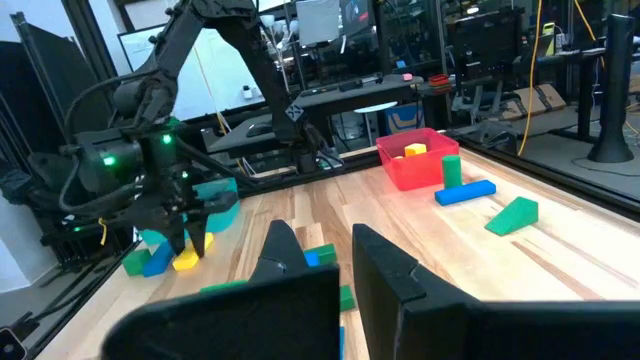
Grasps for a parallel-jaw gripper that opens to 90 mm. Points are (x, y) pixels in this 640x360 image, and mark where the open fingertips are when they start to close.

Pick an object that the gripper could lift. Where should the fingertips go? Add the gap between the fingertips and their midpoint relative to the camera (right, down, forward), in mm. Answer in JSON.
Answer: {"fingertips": [[497, 209], [540, 226]], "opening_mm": 66, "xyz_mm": [255, 49, 430]}

